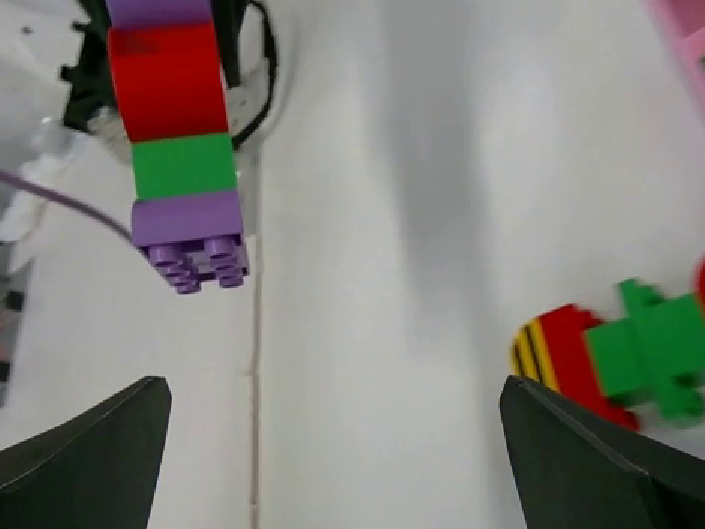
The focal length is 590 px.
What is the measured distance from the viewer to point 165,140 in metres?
0.189

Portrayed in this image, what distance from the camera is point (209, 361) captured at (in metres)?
0.497

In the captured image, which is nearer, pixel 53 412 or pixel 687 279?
pixel 687 279

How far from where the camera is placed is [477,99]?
405 mm

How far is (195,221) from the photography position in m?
0.174

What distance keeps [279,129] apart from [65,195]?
1.626 ft

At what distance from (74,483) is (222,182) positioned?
0.111 m

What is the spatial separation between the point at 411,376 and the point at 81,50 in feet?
1.151

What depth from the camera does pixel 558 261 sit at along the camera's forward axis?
12.71 inches

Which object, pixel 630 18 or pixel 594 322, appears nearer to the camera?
pixel 594 322

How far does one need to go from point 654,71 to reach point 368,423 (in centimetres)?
25.9

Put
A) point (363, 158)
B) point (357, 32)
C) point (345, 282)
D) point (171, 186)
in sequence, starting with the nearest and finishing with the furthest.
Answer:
1. point (171, 186)
2. point (345, 282)
3. point (363, 158)
4. point (357, 32)

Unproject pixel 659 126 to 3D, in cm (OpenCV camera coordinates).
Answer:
(15.9, -7.1, 31.2)

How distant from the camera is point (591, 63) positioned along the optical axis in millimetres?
354

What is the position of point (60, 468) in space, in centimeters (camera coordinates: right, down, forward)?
(-4.6, 3.2, 9.0)

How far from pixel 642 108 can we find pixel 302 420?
28.4 centimetres

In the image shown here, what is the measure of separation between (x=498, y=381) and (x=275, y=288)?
0.218 m

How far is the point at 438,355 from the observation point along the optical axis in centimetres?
35.2

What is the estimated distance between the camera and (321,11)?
577 mm

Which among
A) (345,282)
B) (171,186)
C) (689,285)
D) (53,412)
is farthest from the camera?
(53,412)

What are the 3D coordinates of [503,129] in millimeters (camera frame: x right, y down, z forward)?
(95, -85, 381)

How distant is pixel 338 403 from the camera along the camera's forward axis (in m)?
0.391

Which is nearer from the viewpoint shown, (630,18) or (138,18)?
(138,18)
